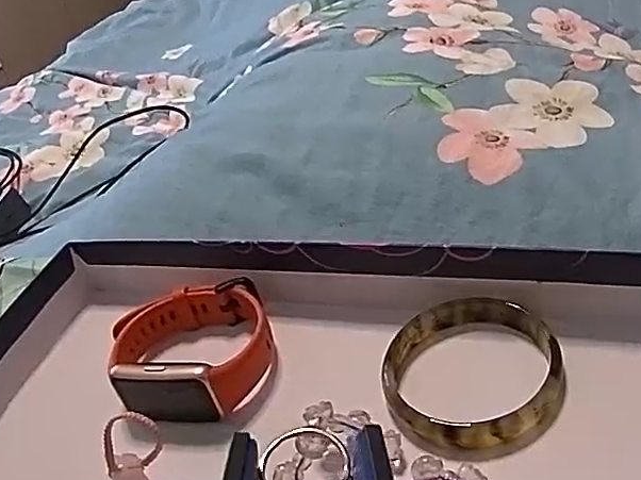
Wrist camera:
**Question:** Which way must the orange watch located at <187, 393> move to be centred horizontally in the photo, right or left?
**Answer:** right

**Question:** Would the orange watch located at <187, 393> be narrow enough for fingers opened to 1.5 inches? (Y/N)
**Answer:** N.

